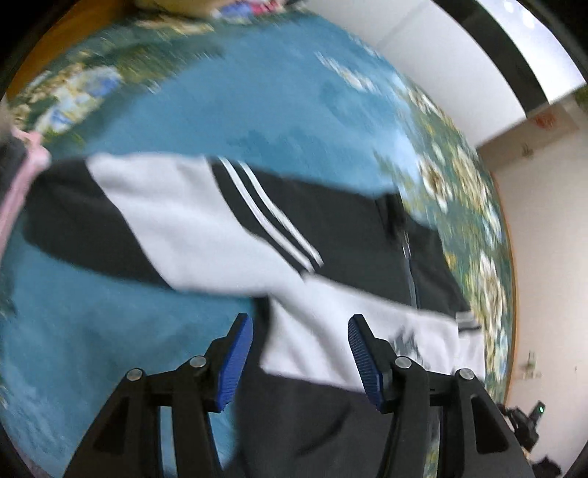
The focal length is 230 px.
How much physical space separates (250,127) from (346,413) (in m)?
0.412

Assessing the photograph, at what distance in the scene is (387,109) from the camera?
47.9 centimetres

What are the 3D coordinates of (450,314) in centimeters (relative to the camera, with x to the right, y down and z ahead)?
(29.0, 11.5, 34.7)

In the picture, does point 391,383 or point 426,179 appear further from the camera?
point 426,179

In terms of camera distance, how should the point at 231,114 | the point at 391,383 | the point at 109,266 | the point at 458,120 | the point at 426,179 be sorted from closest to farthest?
the point at 391,383
the point at 109,266
the point at 231,114
the point at 426,179
the point at 458,120

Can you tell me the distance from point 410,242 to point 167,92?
1.572 feet

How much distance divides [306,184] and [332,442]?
349 millimetres

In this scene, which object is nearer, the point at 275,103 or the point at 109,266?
the point at 109,266

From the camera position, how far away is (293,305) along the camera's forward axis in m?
0.229

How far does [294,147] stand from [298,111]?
0.096 meters

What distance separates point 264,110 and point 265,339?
0.336m

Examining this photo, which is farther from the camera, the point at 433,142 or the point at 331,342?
the point at 433,142

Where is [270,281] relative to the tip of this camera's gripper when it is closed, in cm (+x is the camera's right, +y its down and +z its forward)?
(-2.7, -0.7, 9.1)

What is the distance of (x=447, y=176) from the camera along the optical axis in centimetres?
51.9

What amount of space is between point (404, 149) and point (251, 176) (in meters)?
0.395

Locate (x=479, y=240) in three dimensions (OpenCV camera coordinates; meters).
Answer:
(0.559, -0.041, 0.527)

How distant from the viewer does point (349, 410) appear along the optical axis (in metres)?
0.226

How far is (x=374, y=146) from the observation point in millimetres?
400

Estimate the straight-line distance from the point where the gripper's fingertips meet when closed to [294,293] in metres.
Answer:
0.099

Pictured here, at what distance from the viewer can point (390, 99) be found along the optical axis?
0.505m

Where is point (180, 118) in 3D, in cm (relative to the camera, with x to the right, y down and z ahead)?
(-16.8, -19.5, 24.9)

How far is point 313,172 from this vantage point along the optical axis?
31.8 cm

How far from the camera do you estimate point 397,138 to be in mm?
451

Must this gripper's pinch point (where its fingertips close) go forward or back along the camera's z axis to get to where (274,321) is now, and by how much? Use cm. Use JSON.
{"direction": "forward", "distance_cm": 9.1}

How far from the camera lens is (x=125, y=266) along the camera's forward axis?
18.1 centimetres

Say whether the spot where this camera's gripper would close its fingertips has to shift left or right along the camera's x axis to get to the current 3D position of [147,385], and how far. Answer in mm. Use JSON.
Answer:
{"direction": "left", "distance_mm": 55}

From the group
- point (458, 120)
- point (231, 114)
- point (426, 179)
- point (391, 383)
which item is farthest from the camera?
point (458, 120)
